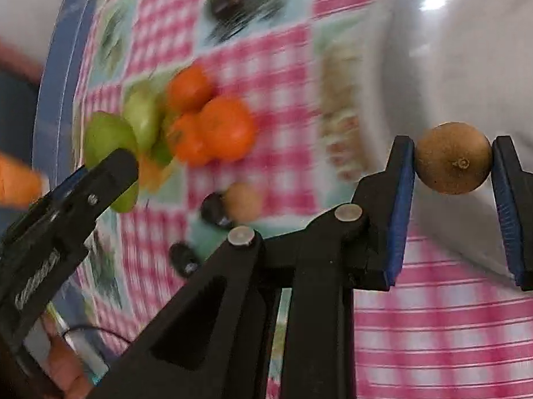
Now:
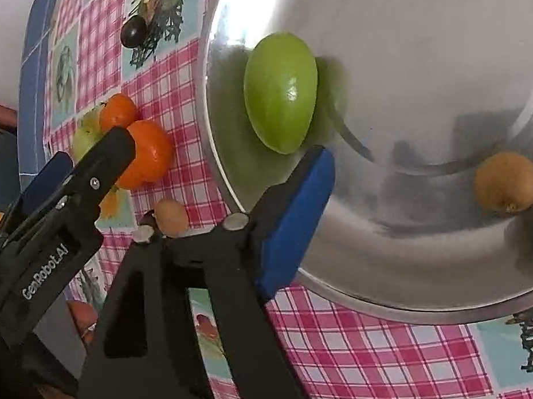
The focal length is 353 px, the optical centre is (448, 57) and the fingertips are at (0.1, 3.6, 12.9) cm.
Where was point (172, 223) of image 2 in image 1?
[249, 208]
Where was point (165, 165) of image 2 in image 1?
[247, 147]
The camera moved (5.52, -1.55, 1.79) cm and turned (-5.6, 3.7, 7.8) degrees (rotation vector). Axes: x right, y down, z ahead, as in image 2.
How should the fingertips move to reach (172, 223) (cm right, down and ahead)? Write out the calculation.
Same point in image 1: (249, 208)
Lens distortion: too large to triangulate
Depth ≈ 14.6 cm
Right of the camera ≈ -16.7 cm
Down from the camera ≈ 10.1 cm
Offset = (right, down, depth) - fingertips = (-16.7, 10.1, 14.6) - (0.1, 3.6, 12.9) = (-16.8, 6.5, 1.7) cm
Would closing now pinch that exact spot? no
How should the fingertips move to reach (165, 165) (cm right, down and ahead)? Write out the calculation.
Same point in image 1: (247, 147)
Lens distortion: too large to triangulate
Depth ≈ 16.0 cm
Right of the camera ≈ -17.8 cm
Down from the camera ≈ 6.8 cm
Offset = (right, down, depth) - fingertips = (-17.8, 6.8, 16.0) - (0.1, 3.6, 12.9) = (-17.9, 3.2, 3.1) cm
Would closing now pinch that exact spot? no
